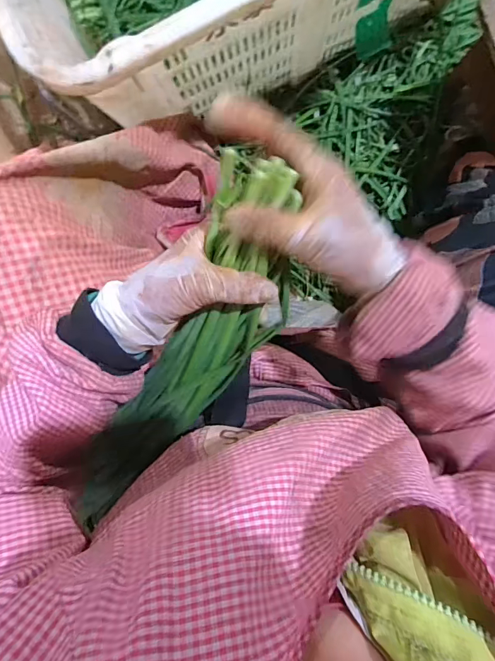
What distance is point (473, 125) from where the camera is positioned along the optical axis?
26.60 inches

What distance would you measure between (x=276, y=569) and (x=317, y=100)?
27.25 inches

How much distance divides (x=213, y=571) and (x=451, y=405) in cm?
20.5

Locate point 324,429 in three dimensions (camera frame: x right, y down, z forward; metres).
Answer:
(0.051, 0.065, 0.271)

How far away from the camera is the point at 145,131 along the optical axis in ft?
1.800

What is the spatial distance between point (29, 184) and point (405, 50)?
60.5 centimetres

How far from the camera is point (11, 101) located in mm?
783

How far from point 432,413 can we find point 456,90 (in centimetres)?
64.0

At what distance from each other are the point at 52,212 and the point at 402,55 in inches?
23.51

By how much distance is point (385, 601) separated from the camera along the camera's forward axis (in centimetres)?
18.9

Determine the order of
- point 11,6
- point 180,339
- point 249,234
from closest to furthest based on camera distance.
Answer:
point 249,234, point 180,339, point 11,6

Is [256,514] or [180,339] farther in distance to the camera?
[180,339]

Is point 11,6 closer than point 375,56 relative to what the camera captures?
Yes

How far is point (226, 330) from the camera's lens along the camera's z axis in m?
0.320

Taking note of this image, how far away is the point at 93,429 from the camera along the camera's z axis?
30.8 cm

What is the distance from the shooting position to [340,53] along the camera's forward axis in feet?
2.137

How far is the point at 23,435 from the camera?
0.279 metres

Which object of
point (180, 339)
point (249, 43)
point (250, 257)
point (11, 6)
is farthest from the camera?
point (249, 43)

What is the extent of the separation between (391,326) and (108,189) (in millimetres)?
434

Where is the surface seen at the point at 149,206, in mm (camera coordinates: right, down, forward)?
(-153, -194, 646)

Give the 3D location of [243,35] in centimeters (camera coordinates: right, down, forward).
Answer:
(-0.5, -35.9, 50.2)

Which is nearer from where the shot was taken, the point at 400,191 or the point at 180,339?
the point at 180,339

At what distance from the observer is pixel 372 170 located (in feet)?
2.248
